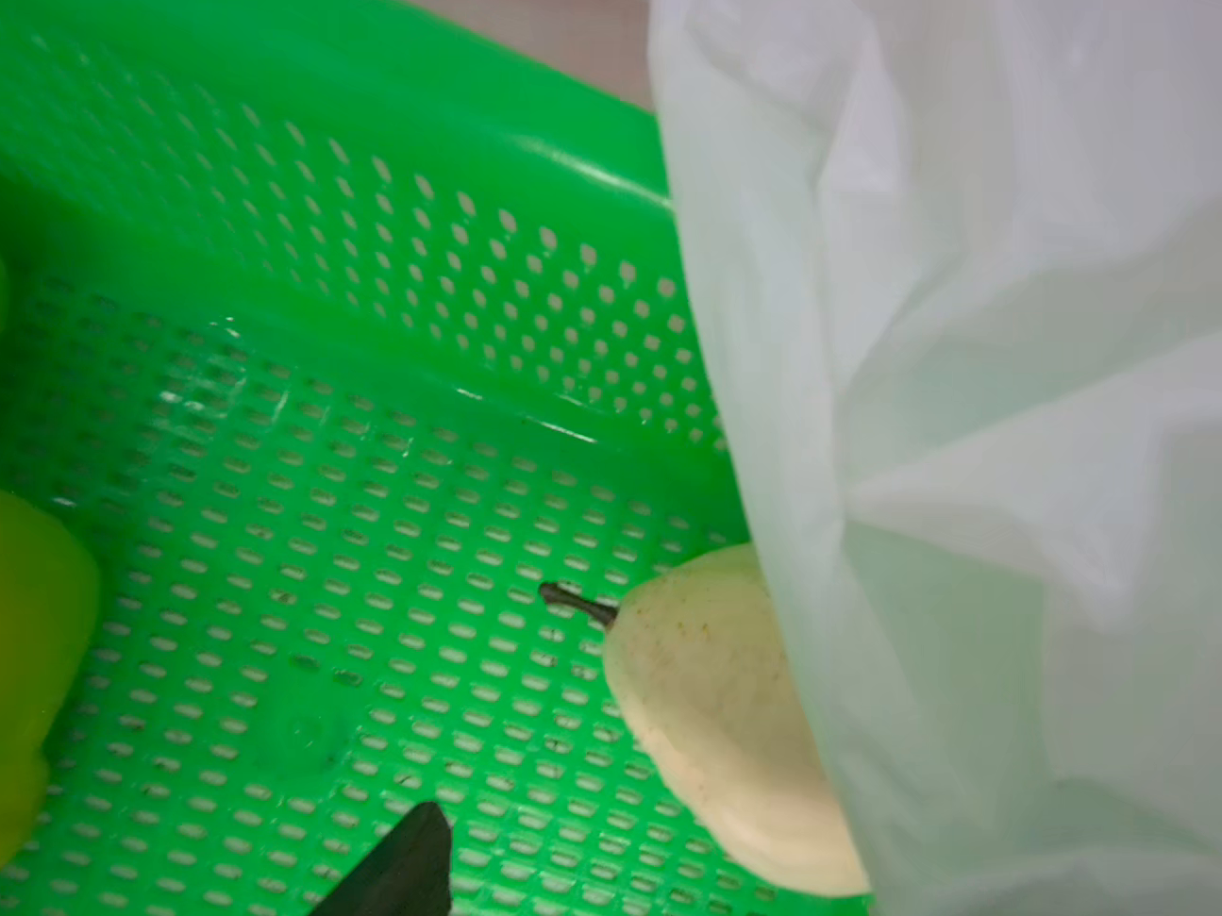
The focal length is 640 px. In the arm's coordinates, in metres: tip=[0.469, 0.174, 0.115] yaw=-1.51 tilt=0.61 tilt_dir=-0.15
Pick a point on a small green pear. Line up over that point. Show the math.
Small green pear: pixel (694, 648)
Going straight down, the gripper lands at: (681, 767)
Gap right in the image ≈ 0.002 m
Gap up in the image ≈ 0.022 m
Image right, in the arm's axes = (cos(yaw), sin(yaw)) = (cos(-1.51), sin(-1.51)) = (0.061, -0.998)
Image up, in the arm's axes = (-sin(yaw), cos(yaw)) = (0.998, 0.061)
Move = gap right · image right + gap up · image up = 0.002 · (0.061, -0.998) + 0.022 · (0.998, 0.061) = (0.022, -0.001) m
New position = tip + move = (0.469, 0.174) + (0.022, -0.001) = (0.491, 0.173) m
Distance to move = √(0.022² + (-0.001)²) = 0.022 m
Lined up before the move (within 0.02 m)? 0.022 ≥ 0.02, so no
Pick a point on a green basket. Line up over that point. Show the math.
Green basket: pixel (343, 377)
Going straight down, the gripper lands at: (681, 767)
Gap right in the image ≈ -0.090 m
Gap up in the image ≈ 0.085 m
Image right, in the arm's axes = (cos(yaw), sin(yaw)) = (cos(-1.51), sin(-1.51)) = (0.061, -0.998)
Image up, in the arm's axes = (-sin(yaw), cos(yaw)) = (0.998, 0.061)
Move = gap right · image right + gap up · image up = -0.090 · (0.061, -0.998) + 0.085 · (0.998, 0.061) = (0.079, 0.095) m
New position = tip + move = (0.469, 0.174) + (0.079, 0.095) = (0.548, 0.269) m
Distance to move = √(0.079² + 0.095²) = 0.124 m
Lined up before the move (within 0.02 m)? 0.124 ≥ 0.02, so no
